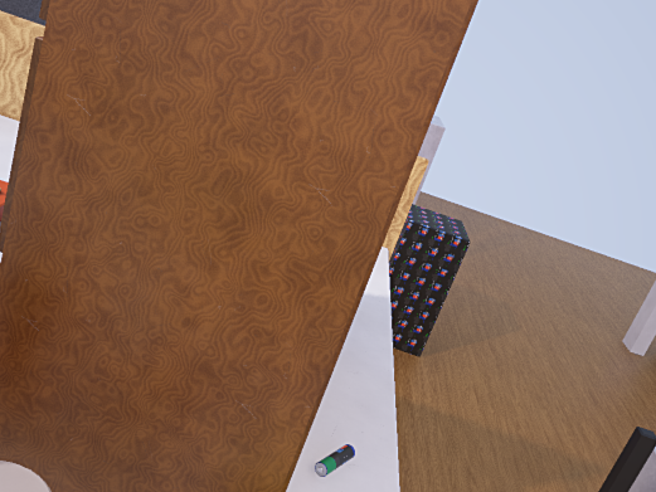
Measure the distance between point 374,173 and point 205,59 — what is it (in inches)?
4.67

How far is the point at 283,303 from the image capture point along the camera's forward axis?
17.61 inches

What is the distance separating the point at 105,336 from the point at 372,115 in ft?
0.768

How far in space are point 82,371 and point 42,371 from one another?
0.031 metres

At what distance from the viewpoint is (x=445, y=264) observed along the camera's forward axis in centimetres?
250.0

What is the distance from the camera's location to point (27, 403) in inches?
19.68

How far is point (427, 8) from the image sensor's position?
1.257 ft

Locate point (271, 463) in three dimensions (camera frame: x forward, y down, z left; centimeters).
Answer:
(48.4, 15.0, 3.9)

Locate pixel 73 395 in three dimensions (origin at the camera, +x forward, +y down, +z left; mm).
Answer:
(492, 106, 180)

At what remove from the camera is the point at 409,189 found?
4.265ft

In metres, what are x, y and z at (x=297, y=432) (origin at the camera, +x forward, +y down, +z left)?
(0.474, 0.126, 0.020)

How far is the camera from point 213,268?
0.447 m

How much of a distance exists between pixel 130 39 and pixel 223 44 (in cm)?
5.7

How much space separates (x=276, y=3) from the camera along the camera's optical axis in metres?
0.393

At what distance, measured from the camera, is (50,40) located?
1.372 feet

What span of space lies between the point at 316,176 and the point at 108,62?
14.2cm

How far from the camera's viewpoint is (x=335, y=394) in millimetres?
794
